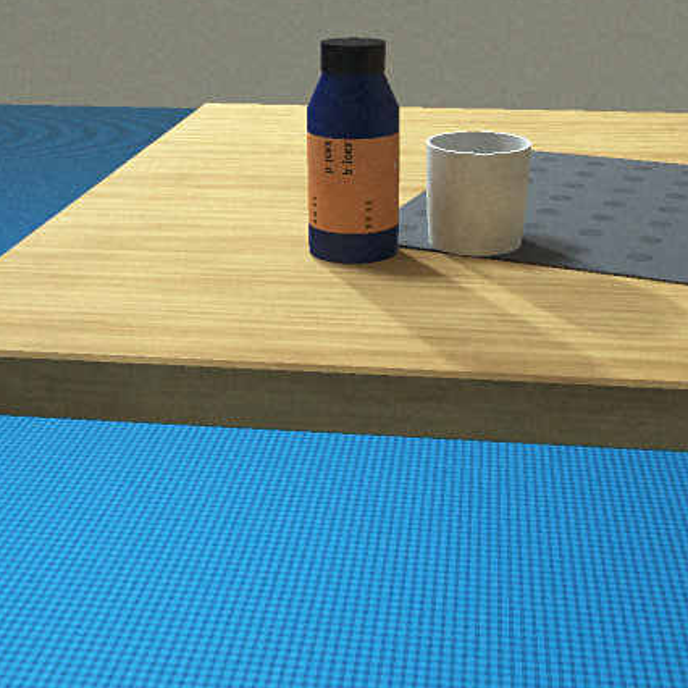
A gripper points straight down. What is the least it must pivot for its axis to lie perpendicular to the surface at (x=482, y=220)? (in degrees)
87°
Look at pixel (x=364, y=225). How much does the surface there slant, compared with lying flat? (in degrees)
90°
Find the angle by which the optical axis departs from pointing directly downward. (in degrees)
67°
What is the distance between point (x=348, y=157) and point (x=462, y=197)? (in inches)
2 in
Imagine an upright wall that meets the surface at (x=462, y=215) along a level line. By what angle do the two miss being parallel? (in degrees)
3°
